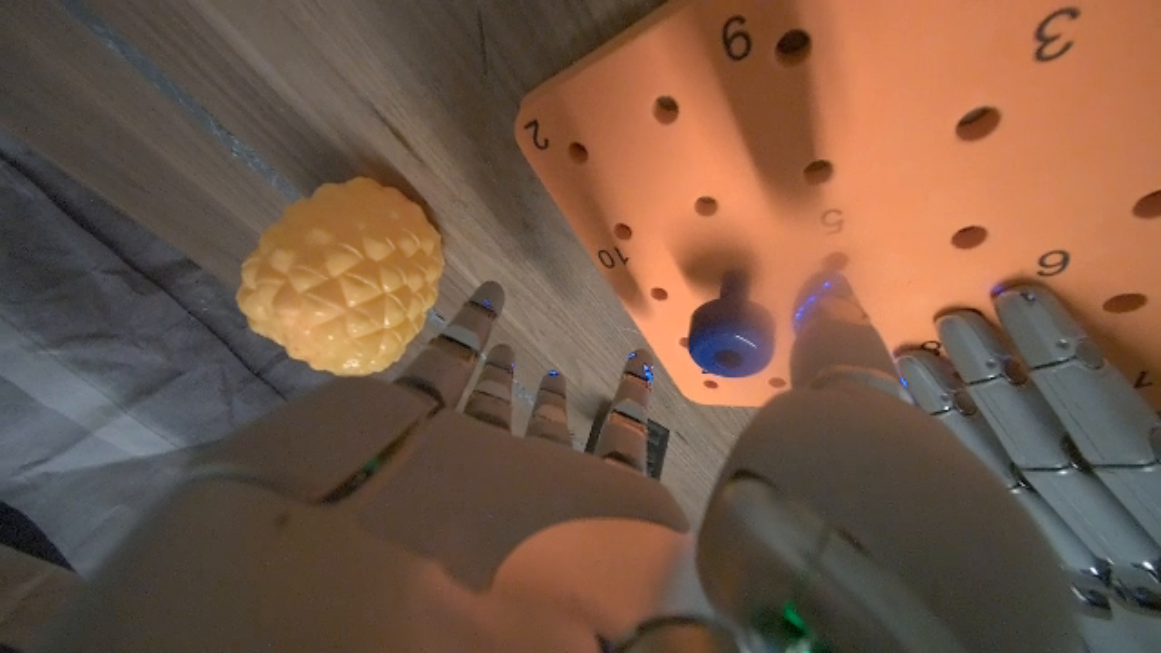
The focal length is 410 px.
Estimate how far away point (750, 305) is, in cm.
15.4
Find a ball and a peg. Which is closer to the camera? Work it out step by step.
Ball: pixel (345, 272), depth: about 18.0 cm
Peg: pixel (730, 336), depth: about 14.9 cm
Comparison: 14.9 < 18.0
Closer: peg
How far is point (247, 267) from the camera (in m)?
0.177
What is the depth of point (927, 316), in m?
0.165
